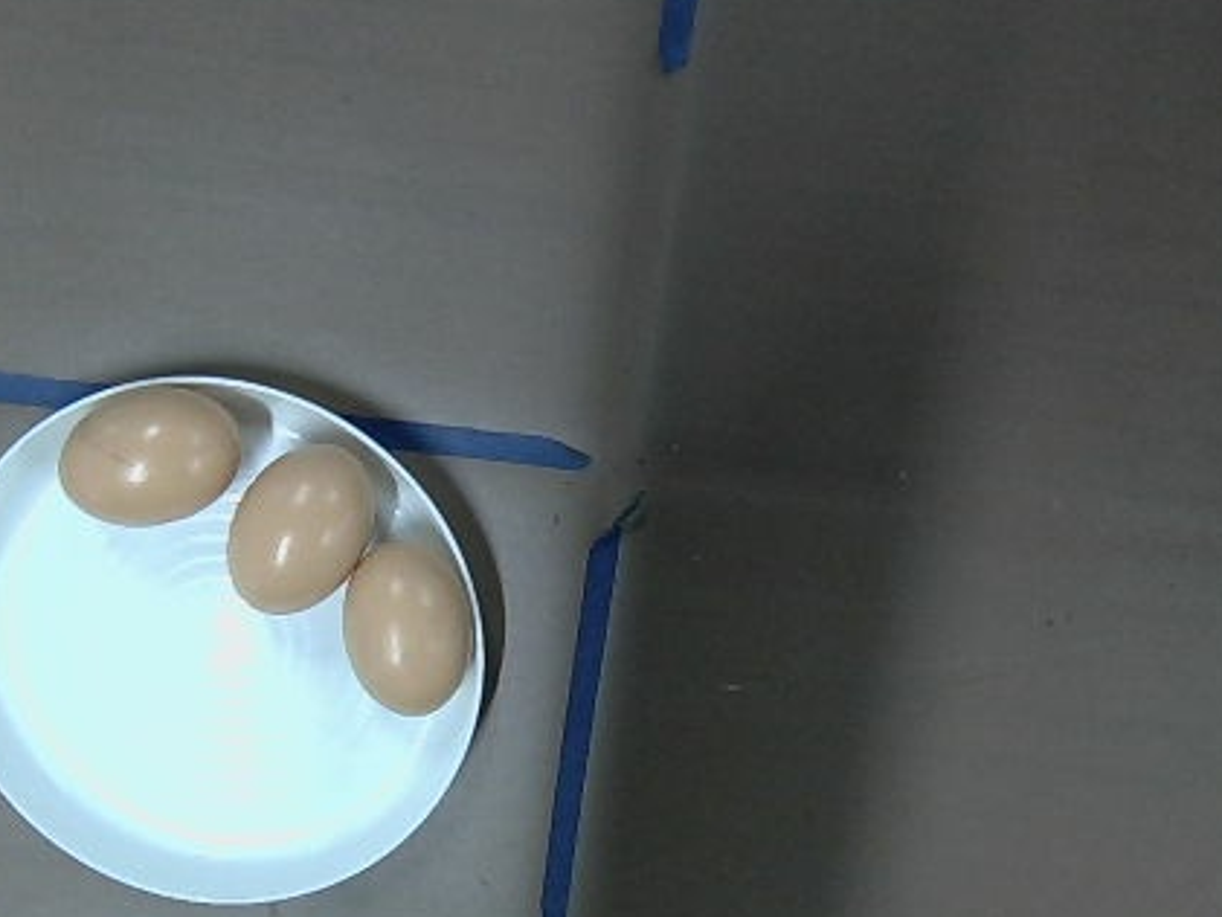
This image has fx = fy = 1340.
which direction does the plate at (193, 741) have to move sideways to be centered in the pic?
Right
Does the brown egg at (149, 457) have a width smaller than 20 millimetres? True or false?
False
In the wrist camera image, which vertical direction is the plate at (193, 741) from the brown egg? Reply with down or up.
Down
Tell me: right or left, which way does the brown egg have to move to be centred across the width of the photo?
Right
